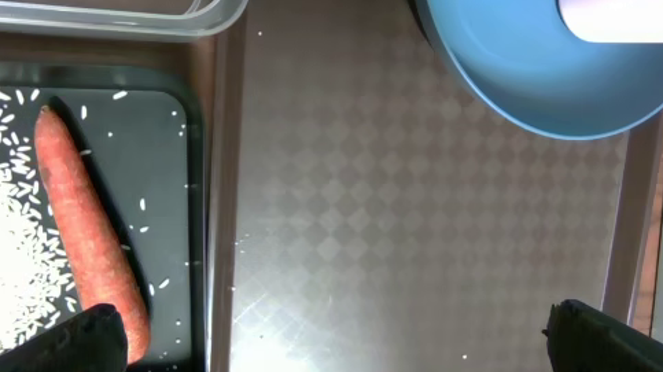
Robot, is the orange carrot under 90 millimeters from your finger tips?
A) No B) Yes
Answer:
A
